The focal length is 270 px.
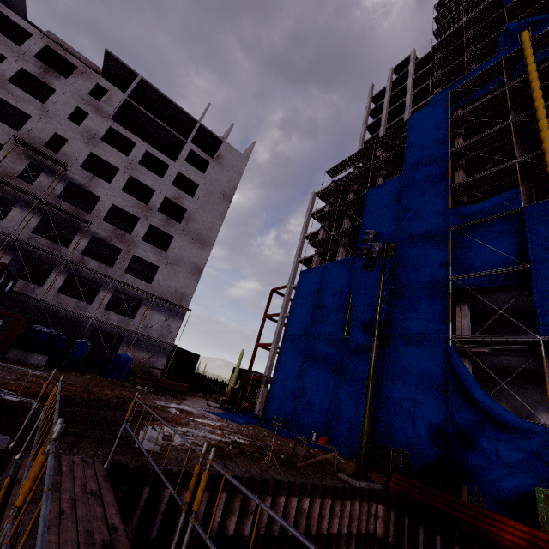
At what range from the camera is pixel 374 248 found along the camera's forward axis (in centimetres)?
1447

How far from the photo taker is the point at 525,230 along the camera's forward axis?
15.9 m

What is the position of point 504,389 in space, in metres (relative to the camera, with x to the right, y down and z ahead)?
(15.12, 7.52, 18.02)

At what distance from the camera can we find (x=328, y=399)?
21.2m

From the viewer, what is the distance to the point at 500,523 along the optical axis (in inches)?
306

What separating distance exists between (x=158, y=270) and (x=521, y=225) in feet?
101

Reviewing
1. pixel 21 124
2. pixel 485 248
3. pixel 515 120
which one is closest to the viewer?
pixel 485 248

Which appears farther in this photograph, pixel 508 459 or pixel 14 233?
pixel 14 233

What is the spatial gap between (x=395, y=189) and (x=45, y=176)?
32.7 metres

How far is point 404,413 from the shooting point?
16500mm

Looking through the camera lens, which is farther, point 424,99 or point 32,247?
point 424,99

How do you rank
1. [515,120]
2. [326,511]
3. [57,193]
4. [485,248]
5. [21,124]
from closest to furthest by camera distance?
[326,511], [485,248], [515,120], [57,193], [21,124]

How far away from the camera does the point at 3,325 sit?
54.0 ft

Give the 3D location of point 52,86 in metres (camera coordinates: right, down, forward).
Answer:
(-22.08, -18.75, 27.33)

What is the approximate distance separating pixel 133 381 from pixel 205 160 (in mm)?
28451

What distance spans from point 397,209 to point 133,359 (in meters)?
28.8

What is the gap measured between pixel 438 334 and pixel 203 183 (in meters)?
31.0

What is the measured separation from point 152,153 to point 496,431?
38070 mm

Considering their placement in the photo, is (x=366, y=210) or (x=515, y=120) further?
(x=366, y=210)

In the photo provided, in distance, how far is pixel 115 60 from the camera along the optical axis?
105 ft

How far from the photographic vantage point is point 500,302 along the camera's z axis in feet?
59.7

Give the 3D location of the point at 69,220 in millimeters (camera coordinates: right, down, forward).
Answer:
(-19506, -5090, 26062)

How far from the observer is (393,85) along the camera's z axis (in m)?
47.9
